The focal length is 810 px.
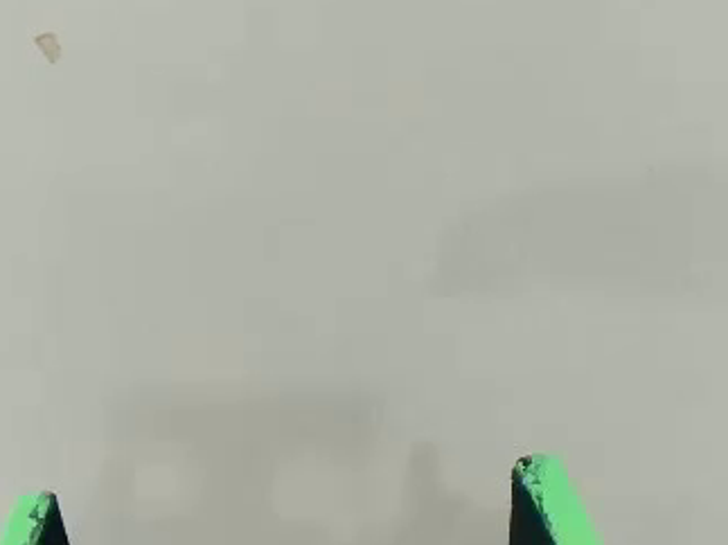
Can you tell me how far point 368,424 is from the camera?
0.250 metres

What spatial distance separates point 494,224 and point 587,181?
34 mm

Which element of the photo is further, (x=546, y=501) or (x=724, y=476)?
(x=724, y=476)

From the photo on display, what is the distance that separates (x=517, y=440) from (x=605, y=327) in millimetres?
45

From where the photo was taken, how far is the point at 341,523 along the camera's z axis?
0.247 metres

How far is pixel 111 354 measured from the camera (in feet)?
0.840

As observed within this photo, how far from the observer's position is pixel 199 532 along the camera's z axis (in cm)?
24.8

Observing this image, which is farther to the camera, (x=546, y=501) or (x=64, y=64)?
(x=64, y=64)

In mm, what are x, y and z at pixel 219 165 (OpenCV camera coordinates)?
(-47, -35, 262)

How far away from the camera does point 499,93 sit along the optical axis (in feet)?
0.858

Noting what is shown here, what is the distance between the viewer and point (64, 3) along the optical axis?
0.272 m

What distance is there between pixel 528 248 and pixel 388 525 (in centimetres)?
9.8

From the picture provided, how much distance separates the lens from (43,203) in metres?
0.263

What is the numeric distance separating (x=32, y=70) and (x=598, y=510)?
9.65 inches

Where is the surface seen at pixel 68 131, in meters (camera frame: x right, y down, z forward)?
(-0.102, -0.049, 0.266)

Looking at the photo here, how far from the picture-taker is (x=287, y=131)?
0.862 ft

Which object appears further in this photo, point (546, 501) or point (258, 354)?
point (258, 354)

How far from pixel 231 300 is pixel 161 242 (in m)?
0.031

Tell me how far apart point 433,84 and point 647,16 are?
8.1cm

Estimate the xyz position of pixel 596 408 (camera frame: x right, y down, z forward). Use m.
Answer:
(0.074, 0.043, 0.249)

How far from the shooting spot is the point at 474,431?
249mm
